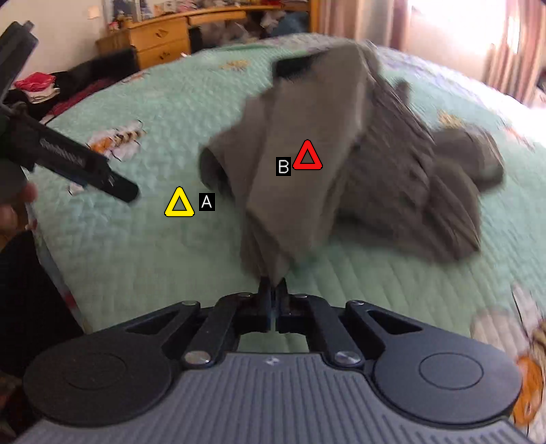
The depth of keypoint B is 0.130 m.
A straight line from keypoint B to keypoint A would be 0.149 m long.
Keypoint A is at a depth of 0.231 m.
